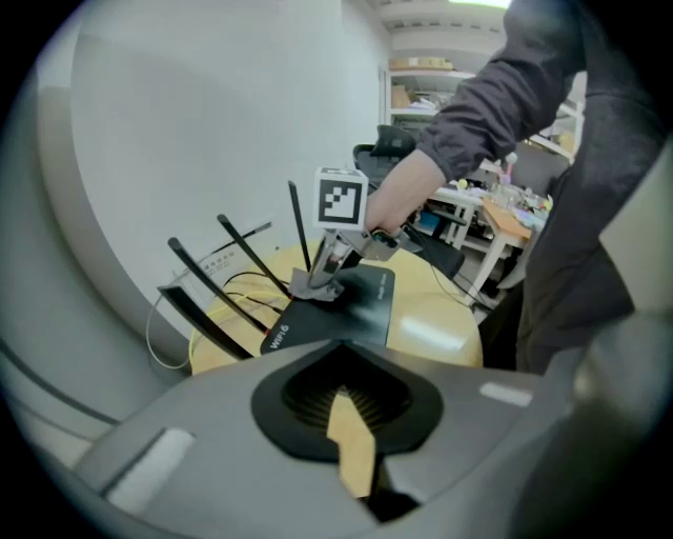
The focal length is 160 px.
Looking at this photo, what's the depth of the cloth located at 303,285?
The cloth located at 303,285 sits about 0.276 meters away.
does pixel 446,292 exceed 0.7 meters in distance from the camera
no
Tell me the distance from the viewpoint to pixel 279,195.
It's 0.475 meters away.
